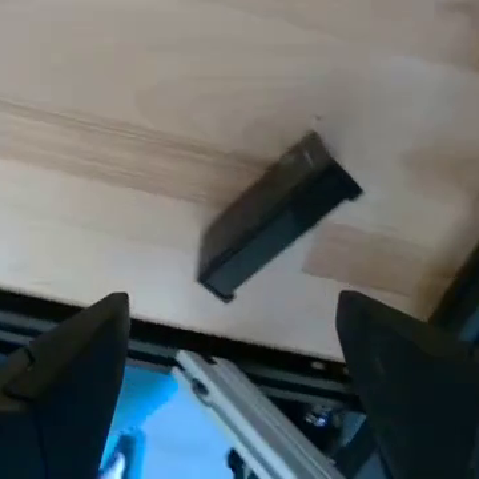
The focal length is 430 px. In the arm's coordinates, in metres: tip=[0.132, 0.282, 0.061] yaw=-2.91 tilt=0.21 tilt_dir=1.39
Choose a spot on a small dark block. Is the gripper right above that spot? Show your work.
Small dark block: pixel (280, 217)
Where the gripper would land: (240, 224)
Offset right in the image ≈ 0.012 m
Offset up in the image ≈ 0.006 m
Image right, in the arm's axes = (cos(yaw), sin(yaw)) = (cos(-2.91), sin(-2.91)) = (-0.973, -0.230)
Image up, in the arm's axes = (-sin(yaw), cos(yaw)) = (0.230, -0.973)
Move = offset right * image right + offset up * image up = 0.012 * (-0.973, -0.230) + 0.006 * (0.230, -0.973) = (-0.010, -0.009) m
Target = tip + move = (0.132, 0.282) + (-0.010, -0.009) = (0.122, 0.273) m
Length of the move = sqrt((-0.010)^2 + (-0.009)^2) = 0.013 m
Lined up (within 0.02 m)? 0.013 < 0.02, so yes
